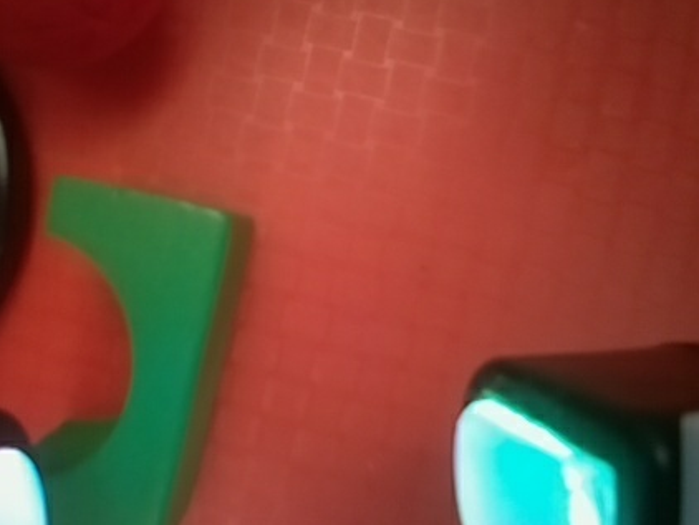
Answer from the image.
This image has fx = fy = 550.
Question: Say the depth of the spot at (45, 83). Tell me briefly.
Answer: The camera is separated from the spot at (45, 83) by 0.100 m.

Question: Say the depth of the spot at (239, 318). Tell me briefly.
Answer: The camera is separated from the spot at (239, 318) by 0.103 m.

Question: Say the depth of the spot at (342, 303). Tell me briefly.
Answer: The camera is separated from the spot at (342, 303) by 0.104 m.

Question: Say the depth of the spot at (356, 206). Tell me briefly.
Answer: The camera is separated from the spot at (356, 206) by 0.104 m.

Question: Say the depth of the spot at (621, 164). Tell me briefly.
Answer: The camera is separated from the spot at (621, 164) by 0.108 m.

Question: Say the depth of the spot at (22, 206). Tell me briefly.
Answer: The camera is separated from the spot at (22, 206) by 0.098 m.

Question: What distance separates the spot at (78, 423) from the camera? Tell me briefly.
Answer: Seen from the camera, the spot at (78, 423) lies at a depth of 0.099 m.

